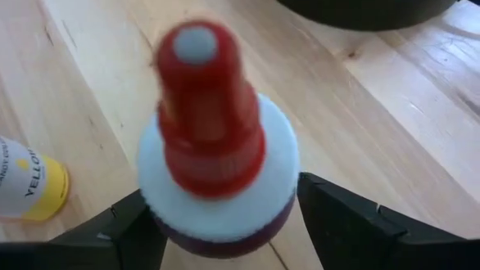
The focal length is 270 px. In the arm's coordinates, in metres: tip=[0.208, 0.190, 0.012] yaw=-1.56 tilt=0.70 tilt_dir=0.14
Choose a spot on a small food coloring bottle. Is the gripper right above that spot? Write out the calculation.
Small food coloring bottle: pixel (214, 143)
Going straight down, the gripper lands at: (242, 186)
Error right in the image: about -0.005 m
Error up in the image: about -0.001 m
Image right, in the arm's axes = (cos(yaw), sin(yaw)) = (cos(-1.56), sin(-1.56)) = (0.011, -1.000)
Image up, in the arm's axes = (-sin(yaw), cos(yaw)) = (1.000, 0.011)
Move = error right * image right + error up * image up = -0.005 * (0.011, -1.000) + (-0.001) * (1.000, 0.011) = (-0.001, 0.005) m
Target = tip + move = (0.208, 0.190) + (-0.001, 0.005) = (0.207, 0.195) m
Length of the move = sqrt((-0.001)^2 + 0.005^2) = 0.005 m
Lined up (within 0.02 m)? 0.005 < 0.02, so yes
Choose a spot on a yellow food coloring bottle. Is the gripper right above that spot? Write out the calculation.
Yellow food coloring bottle: pixel (5, 180)
Going straight down, the gripper lands at: (242, 186)
Error right in the image: about -0.087 m
Error up in the image: about -0.001 m
Image right, in the arm's axes = (cos(yaw), sin(yaw)) = (cos(-1.56), sin(-1.56)) = (0.011, -1.000)
Image up, in the arm's axes = (-sin(yaw), cos(yaw)) = (1.000, 0.011)
Move = error right * image right + error up * image up = -0.087 * (0.011, -1.000) + (-0.001) * (1.000, 0.011) = (-0.002, 0.087) m
Target = tip + move = (0.208, 0.190) + (-0.002, 0.087) = (0.206, 0.277) m
Length of the move = sqrt((-0.002)^2 + 0.087^2) = 0.087 m
Lined up (within 0.02 m)? 0.087 >= 0.02, so no
